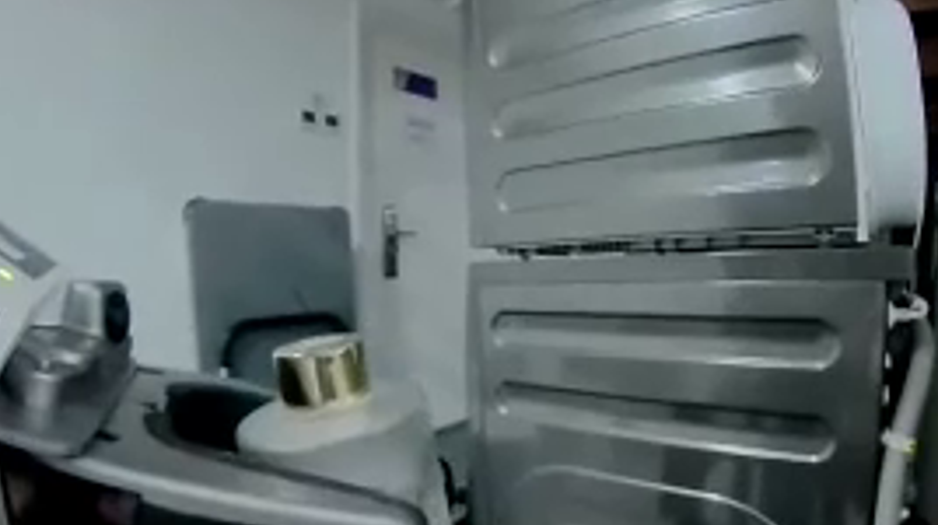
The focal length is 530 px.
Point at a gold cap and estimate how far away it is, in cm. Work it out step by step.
Location: (323, 372)
Edge pixels: (277, 379), (366, 364)
Size in the image = sqrt((366 - 277)^2 + (379 - 364)^2) = 90 px
Physical size ≈ 3.0 cm
Distance = focal length * physical size / size in the image = 530 * 3.0 / 90 = 17.7 cm
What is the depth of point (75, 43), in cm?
132.2
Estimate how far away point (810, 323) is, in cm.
45.3
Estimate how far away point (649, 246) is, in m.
0.56
